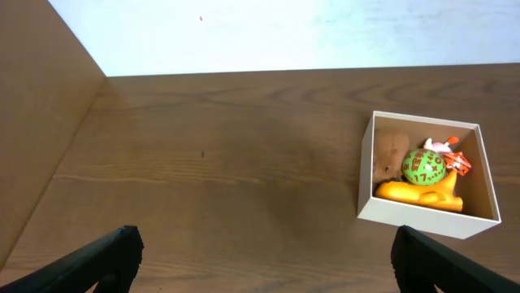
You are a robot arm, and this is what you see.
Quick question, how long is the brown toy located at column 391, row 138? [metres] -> 0.094m
